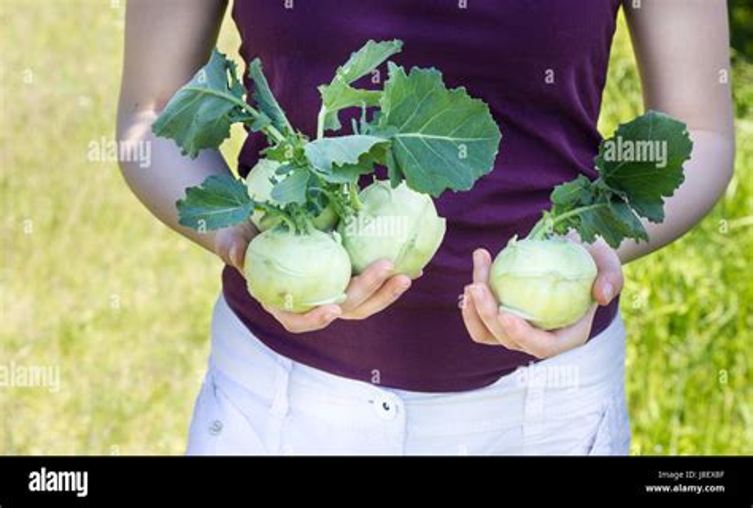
The jeans waistband at pixel x=423, y=410 — depth?
Answer: Roughly 1.56 m.
Distance of the white jeans at pixel x=404, y=418 from the lens?
Answer: That's 1.55 m.
